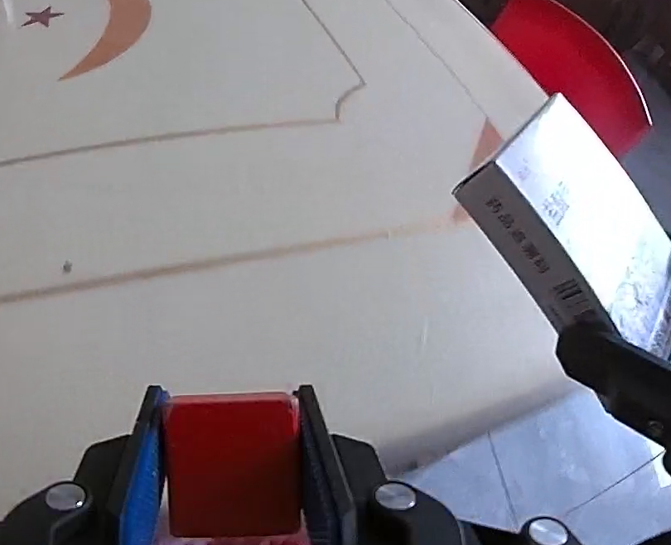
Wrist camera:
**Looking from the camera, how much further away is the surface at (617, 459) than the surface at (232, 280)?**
0.551 m.

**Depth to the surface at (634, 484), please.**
The camera is 0.793 m from the surface at (634, 484).

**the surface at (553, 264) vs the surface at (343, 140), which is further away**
It would be the surface at (343, 140).

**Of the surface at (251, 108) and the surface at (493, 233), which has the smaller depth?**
Going with the surface at (493, 233).

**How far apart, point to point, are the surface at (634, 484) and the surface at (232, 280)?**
About 0.922 m, straight-line.

